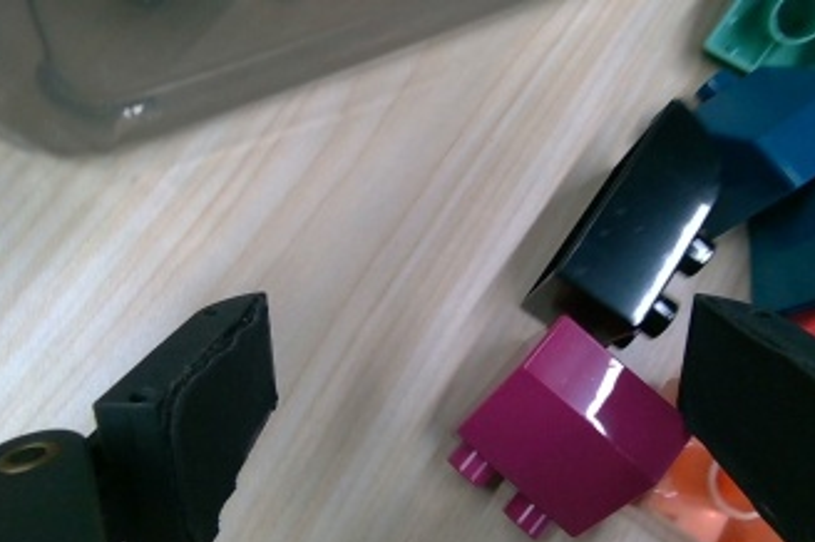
(1) will need to grip the shiny purple-red plastic sloped block, how wide is it
Solution: approx. 3.3 cm
(2) I'd like the distance from the camera to the shiny purple-red plastic sloped block.
Solution: approx. 10.0 cm
